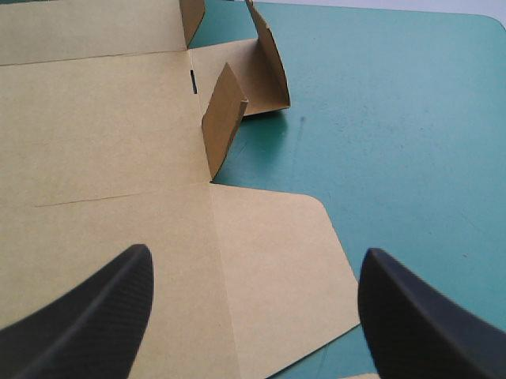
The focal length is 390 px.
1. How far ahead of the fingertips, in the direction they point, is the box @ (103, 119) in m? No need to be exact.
~0.32 m.
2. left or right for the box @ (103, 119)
Left.
